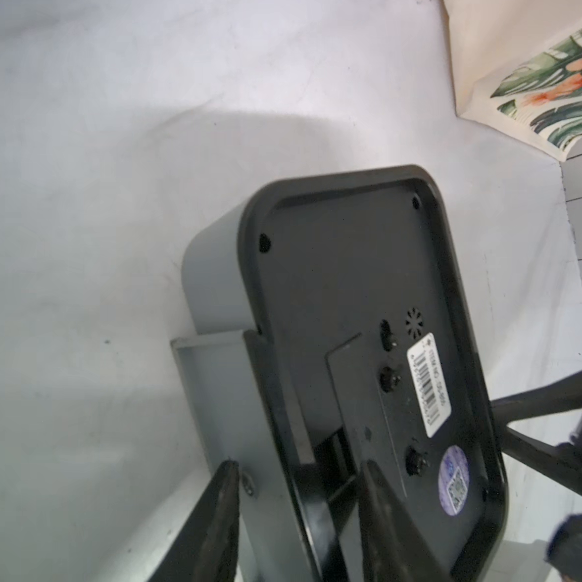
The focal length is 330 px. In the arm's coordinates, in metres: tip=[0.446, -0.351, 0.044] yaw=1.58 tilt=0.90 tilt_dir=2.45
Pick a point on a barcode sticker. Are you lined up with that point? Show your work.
Barcode sticker: at (424, 354)
Going straight down, the gripper lands at: (291, 474)
Error right in the picture ~ 0.054 m
Error up in the picture ~ 0.032 m
Picture right, in the arm's axes = (cos(yaw), sin(yaw)) = (cos(1.58), sin(1.58)) = (-0.009, 1.000)
Picture up, in the arm's axes = (-sin(yaw), cos(yaw)) = (-1.000, -0.009)
Move = error right * picture right + error up * picture up = 0.054 * (-0.009, 1.000) + 0.032 * (-1.000, -0.009) = (-0.032, 0.054) m
Goal = tip + move = (0.446, -0.351) + (-0.032, 0.054) = (0.414, -0.297) m
Length of the move = sqrt((-0.032)**2 + 0.054**2) = 0.063 m
Lined up (within 0.02 m)? 0.063 >= 0.02, so no
